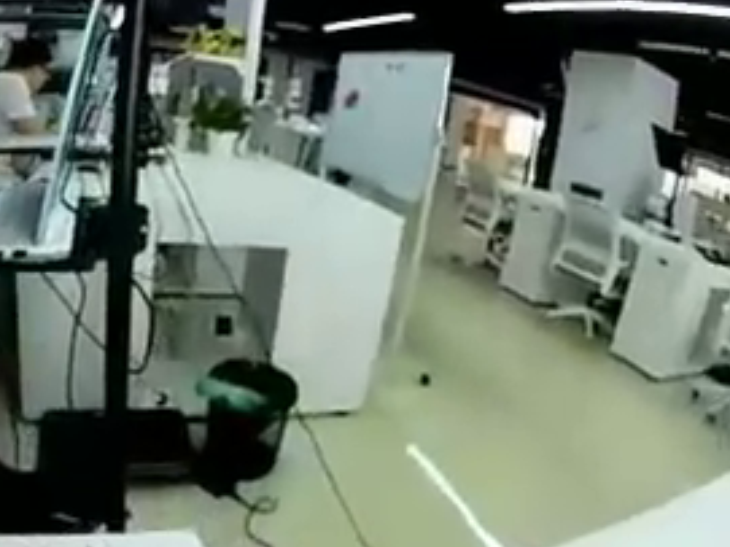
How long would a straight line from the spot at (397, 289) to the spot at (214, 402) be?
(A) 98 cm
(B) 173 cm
(A)
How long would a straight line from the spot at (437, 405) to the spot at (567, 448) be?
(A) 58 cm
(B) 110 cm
(A)
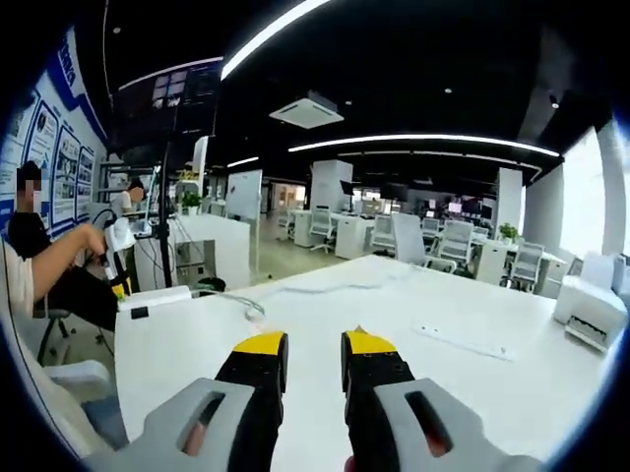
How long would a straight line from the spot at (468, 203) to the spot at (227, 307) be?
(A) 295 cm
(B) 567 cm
(B)
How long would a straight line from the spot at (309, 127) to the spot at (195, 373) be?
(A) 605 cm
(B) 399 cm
(B)
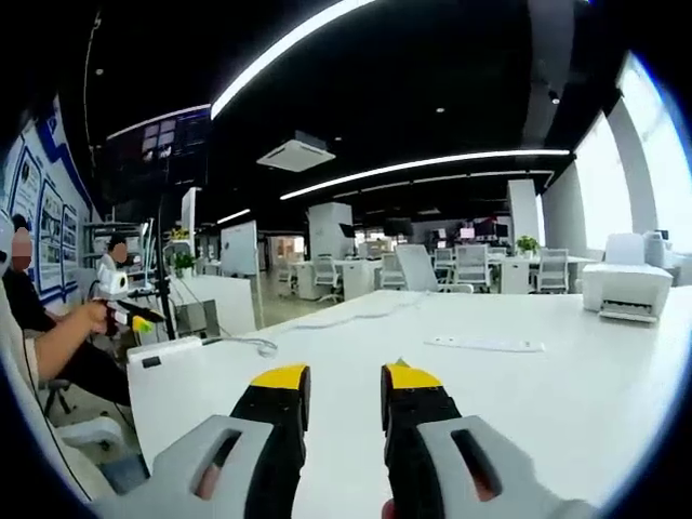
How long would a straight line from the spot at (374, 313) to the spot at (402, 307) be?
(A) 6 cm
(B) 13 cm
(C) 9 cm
(B)
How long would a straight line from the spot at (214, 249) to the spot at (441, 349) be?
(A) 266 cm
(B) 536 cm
(B)
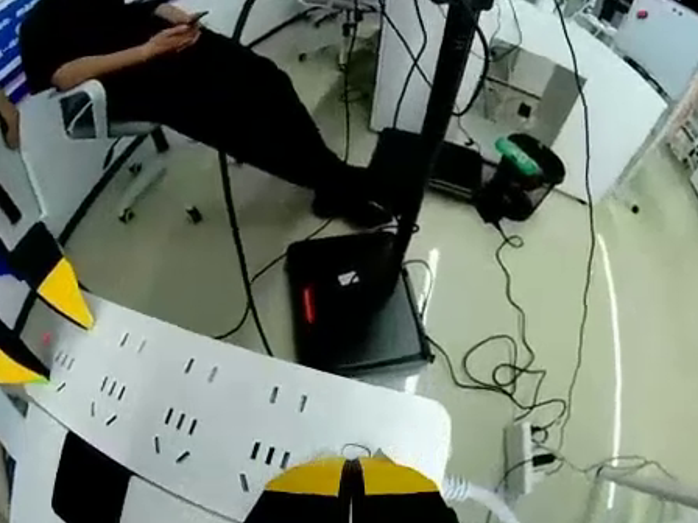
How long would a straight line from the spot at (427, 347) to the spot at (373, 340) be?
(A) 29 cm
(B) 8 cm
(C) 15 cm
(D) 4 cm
(C)
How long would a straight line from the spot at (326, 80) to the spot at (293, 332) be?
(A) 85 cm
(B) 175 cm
(B)
